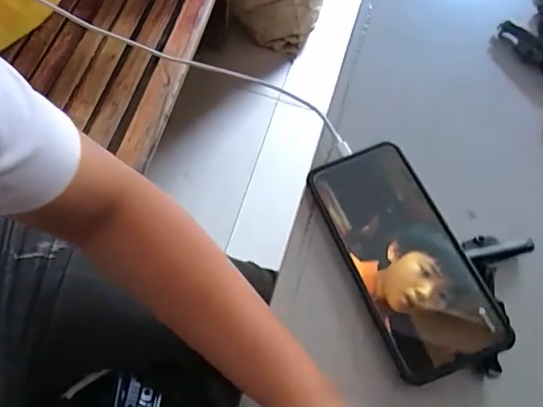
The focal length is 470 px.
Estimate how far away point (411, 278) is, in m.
0.346
